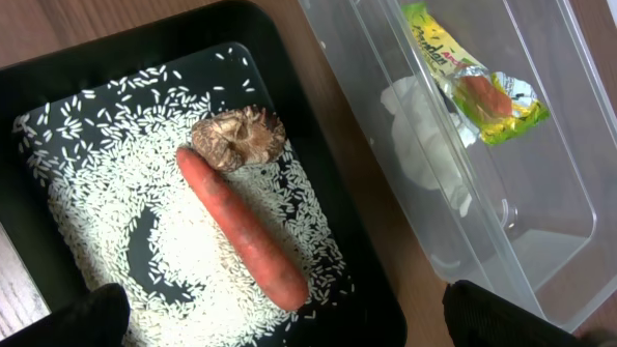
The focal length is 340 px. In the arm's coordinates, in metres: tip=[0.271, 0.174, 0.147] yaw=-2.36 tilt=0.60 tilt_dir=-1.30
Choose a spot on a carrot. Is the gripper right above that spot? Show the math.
Carrot: at (281, 281)
Going straight down, the gripper lands at: (217, 240)
Offset right in the image ≈ 0.039 m
Offset up in the image ≈ -0.025 m
Image right, in the arm's axes = (cos(yaw), sin(yaw)) = (cos(-2.36), sin(-2.36)) = (-0.710, -0.704)
Image up, in the arm's axes = (-sin(yaw), cos(yaw)) = (0.704, -0.710)
Move = offset right × image right + offset up × image up = 0.039 × (-0.710, -0.704) + (-0.025) × (0.704, -0.710) = (-0.045, -0.010) m
Goal = tip + move = (0.271, 0.174) + (-0.045, -0.010) = (0.226, 0.164) m
Distance to move = √((-0.045)² + (-0.010)²) = 0.046 m
Lined up (within 0.02 m)? 0.046 ≥ 0.02, so no
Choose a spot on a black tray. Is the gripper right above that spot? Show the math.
Black tray: at (13, 89)
Going straight down, the gripper lands at: (217, 240)
Offset right in the image ≈ -0.118 m
Offset up in the image ≈ 0.091 m
Image right, in the arm's axes = (cos(yaw), sin(yaw)) = (cos(-2.36), sin(-2.36)) = (-0.710, -0.704)
Image up, in the arm's axes = (-sin(yaw), cos(yaw)) = (0.704, -0.710)
Move = offset right × image right + offset up × image up = -0.118 × (-0.710, -0.704) + 0.091 × (0.704, -0.710) = (0.148, 0.018) m
Goal = tip + move = (0.271, 0.174) + (0.148, 0.018) = (0.419, 0.192) m
Distance to move = √(0.148² + 0.018²) = 0.149 m
Lined up (within 0.02 m)? 0.149 ≥ 0.02, so no
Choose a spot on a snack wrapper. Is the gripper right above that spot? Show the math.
Snack wrapper: at (494, 97)
Going straight down, the gripper lands at: (217, 240)
Offset right in the image ≈ 0.177 m
Offset up in the image ≈ 0.100 m
Image right, in the arm's axes = (cos(yaw), sin(yaw)) = (cos(-2.36), sin(-2.36)) = (-0.710, -0.704)
Image up, in the arm's axes = (-sin(yaw), cos(yaw)) = (0.704, -0.710)
Move = offset right × image right + offset up × image up = 0.177 × (-0.710, -0.704) + 0.100 × (0.704, -0.710) = (-0.055, -0.196) m
Goal = tip + move = (0.271, 0.174) + (-0.055, -0.196) = (0.216, -0.022) m
Distance to move = √((-0.055)² + (-0.196)²) = 0.204 m
Lined up (within 0.02 m)? 0.204 ≥ 0.02, so no
